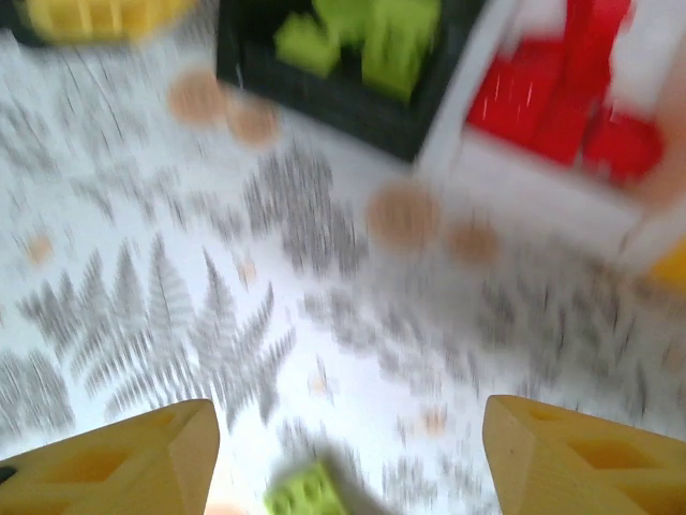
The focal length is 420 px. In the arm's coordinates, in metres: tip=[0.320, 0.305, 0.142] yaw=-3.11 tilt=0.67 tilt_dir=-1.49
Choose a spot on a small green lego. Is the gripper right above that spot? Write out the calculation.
Small green lego: at (306, 47)
Spot straight below the gripper: (359, 381)
Offset right in the picture ~ -0.024 m
Offset up in the picture ~ 0.174 m
Picture right, in the arm's axes = (cos(yaw), sin(yaw)) = (cos(-3.11), sin(-3.11)) = (-1.000, -0.032)
Picture up, in the arm's axes = (-sin(yaw), cos(yaw)) = (0.032, -1.000)
Move = offset right * picture right + offset up * picture up = -0.024 * (-1.000, -0.032) + 0.174 * (0.032, -1.000) = (0.030, -0.173) m
Goal = tip + move = (0.320, 0.305) + (0.030, -0.173) = (0.350, 0.132) m
Distance to move = sqrt(0.030**2 + (-0.173)**2) = 0.176 m
Lined up (within 0.02 m)? 0.176 >= 0.02, so no
